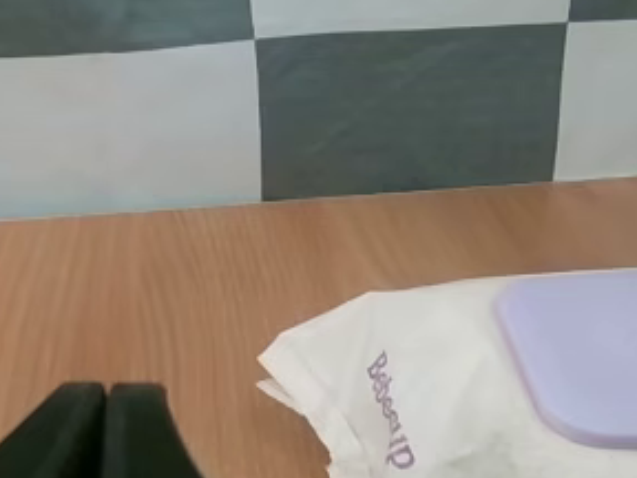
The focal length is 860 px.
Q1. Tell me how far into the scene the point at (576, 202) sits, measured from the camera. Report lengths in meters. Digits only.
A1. 0.455

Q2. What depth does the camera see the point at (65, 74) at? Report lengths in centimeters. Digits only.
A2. 40.7

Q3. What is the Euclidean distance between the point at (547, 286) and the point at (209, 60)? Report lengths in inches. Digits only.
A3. 8.6

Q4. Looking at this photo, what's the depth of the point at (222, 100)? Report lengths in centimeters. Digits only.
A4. 42.6

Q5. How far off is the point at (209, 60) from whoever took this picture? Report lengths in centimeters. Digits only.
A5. 41.6

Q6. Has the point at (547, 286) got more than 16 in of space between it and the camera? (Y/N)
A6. N

